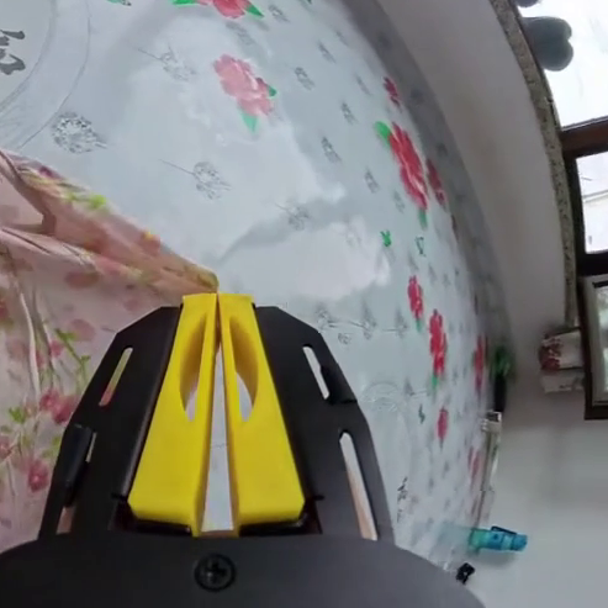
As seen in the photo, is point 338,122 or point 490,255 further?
point 490,255

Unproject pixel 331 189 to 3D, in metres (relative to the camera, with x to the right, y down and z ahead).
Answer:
(0.037, -0.139, 0.418)

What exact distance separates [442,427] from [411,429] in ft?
0.640

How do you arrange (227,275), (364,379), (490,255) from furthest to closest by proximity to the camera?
1. (490,255)
2. (364,379)
3. (227,275)

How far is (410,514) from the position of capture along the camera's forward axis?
568 mm

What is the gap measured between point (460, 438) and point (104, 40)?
40.43 inches

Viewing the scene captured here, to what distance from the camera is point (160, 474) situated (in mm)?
59

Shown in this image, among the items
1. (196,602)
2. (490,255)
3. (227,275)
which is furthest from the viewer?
(490,255)

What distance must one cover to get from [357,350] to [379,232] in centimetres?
19.0

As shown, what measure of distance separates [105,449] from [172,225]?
20.2 centimetres

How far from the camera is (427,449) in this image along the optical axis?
63.3cm

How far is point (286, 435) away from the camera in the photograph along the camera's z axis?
7.2 cm

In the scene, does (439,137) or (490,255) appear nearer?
(439,137)

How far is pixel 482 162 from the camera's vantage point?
3.345ft

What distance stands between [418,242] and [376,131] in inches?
8.48

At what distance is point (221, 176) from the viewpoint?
277 mm

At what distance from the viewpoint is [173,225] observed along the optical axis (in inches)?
9.19

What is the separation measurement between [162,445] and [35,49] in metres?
0.273

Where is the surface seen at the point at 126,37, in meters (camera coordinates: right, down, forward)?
(-0.132, -0.229, 0.212)

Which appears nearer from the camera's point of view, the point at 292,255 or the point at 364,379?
the point at 292,255

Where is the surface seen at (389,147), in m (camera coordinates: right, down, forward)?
(0.170, -0.284, 0.611)

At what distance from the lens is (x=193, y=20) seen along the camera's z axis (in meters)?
0.275

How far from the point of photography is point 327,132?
1.432ft
